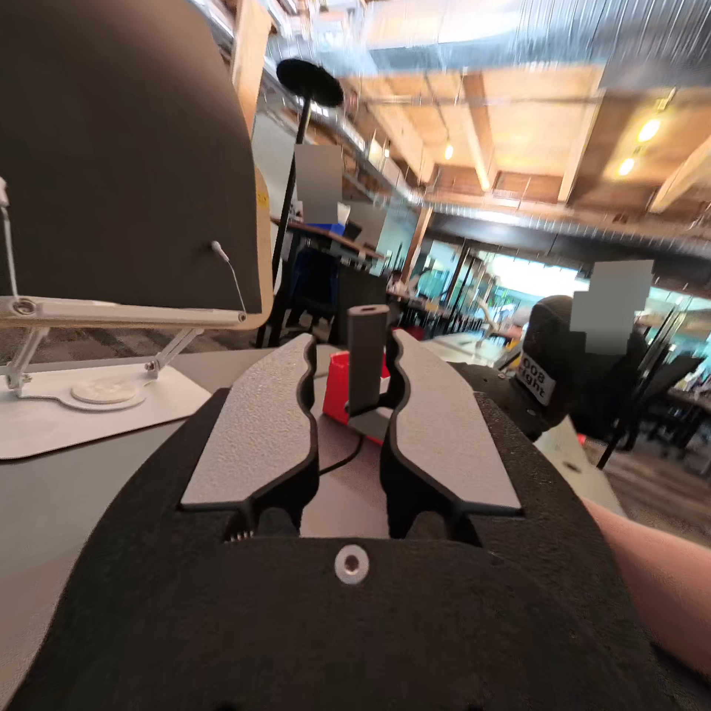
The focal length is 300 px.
Checking pixel 394,528 against pixel 269,124, the one with less depth is pixel 394,528.
Seen from the camera, pixel 7,234 lies at a depth of 21.4cm.
Of the two, pixel 705,461 and pixel 90,227, the farther is pixel 705,461.
Looking through the camera, pixel 83,128 is about 25.7cm away.
From the look of it, pixel 271,70 is 288.9cm from the camera.
The real-world distance between pixel 7,234 and pixel 271,70 is approximately 382.5cm.
The distance from pixel 394,528 to pixel 83,128 is 46.1cm.
